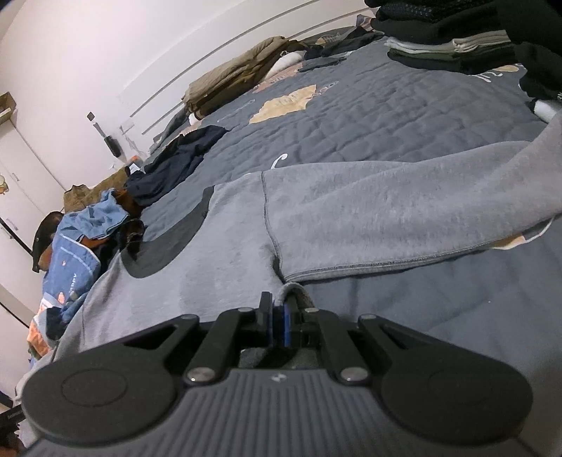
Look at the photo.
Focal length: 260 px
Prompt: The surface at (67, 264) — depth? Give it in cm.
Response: 52.3cm from the camera.

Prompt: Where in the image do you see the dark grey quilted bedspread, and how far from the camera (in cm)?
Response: (404, 105), 33.4cm

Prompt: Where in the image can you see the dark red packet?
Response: The camera can't see the dark red packet from here.

